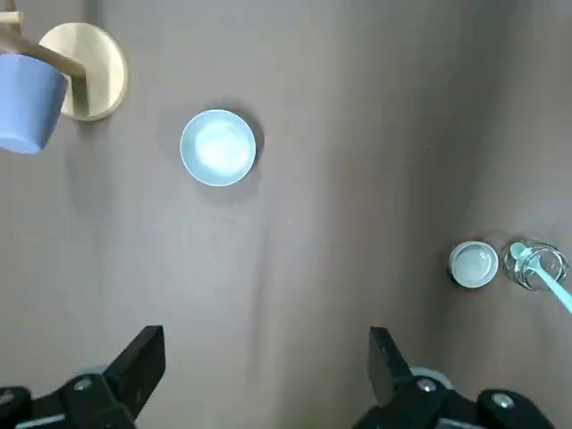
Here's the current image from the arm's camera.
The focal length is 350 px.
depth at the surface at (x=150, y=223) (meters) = 0.615
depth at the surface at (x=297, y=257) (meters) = 0.628
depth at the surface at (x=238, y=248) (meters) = 0.624
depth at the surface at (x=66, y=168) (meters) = 0.598
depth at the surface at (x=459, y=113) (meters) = 0.590
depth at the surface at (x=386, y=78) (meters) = 0.580
